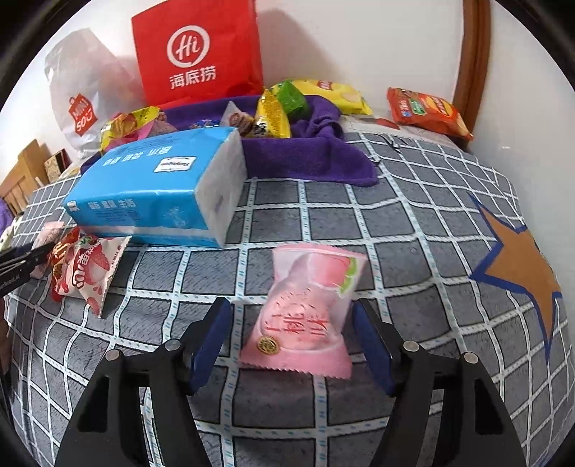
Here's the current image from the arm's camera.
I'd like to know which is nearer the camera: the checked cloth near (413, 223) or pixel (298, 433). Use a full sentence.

Of the checked cloth near (413, 223) and pixel (298, 433), the one in front from the camera's view is pixel (298, 433).

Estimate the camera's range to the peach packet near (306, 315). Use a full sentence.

Seen from the camera, the peach packet near (306, 315) lies at a depth of 9.4 centimeters.

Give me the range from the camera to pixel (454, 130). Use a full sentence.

Seen from the camera, pixel (454, 130) lies at a depth of 31.8 centimeters.

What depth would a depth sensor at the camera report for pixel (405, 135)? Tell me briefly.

The camera depth at pixel (405, 135) is 28.9 centimeters.

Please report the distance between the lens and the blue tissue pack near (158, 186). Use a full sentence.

From the viewpoint of this photo, the blue tissue pack near (158, 186) is 10.6 centimeters away.

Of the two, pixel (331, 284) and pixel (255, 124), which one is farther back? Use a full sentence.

As for pixel (331, 284) and pixel (255, 124), the farther away is pixel (255, 124).

